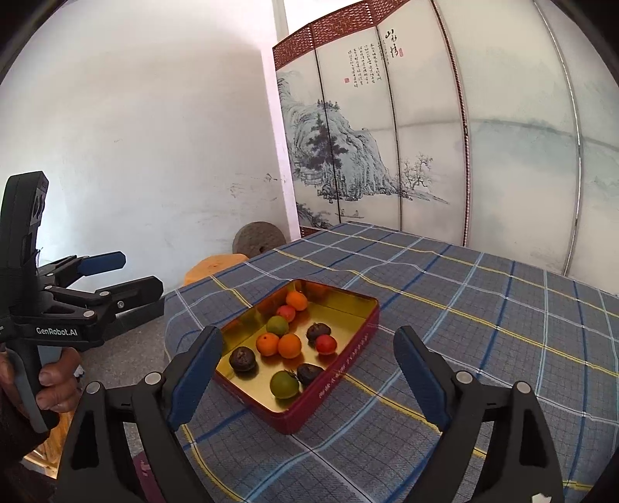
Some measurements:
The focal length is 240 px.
Q: I'm trying to figure out if the surface at <225, 171> or the box at <315, 392> is closer to the camera. Which?
A: the box at <315, 392>
Q: Can you tell how far the surface at <188, 83> is from the camera?
A: 47.1 in
Q: need distance the box at <315, 392> to the surface at <122, 325>
A: 72.4 in
Q: Where along the depth axis is the surface at <197, 359>, counting from the camera?
A: 3.1 in
Q: The surface at <122, 325> — depth?
A: 53.3 in
Q: Camera-to-surface at <410, 204> range?
A: 45.7 in
